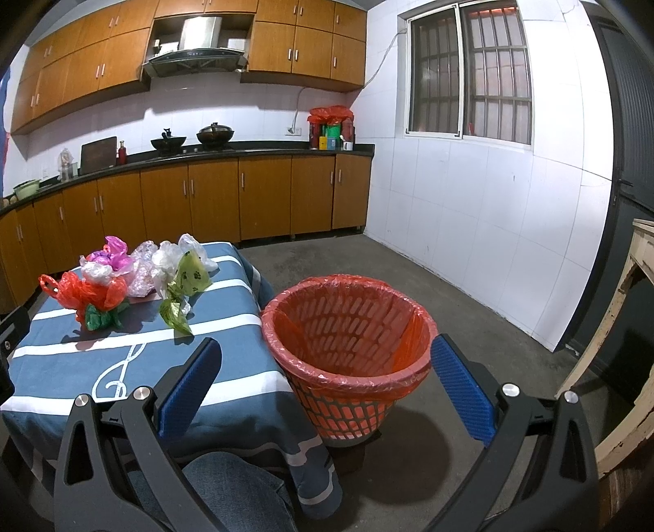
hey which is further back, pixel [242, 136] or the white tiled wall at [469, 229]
Pixel [242, 136]

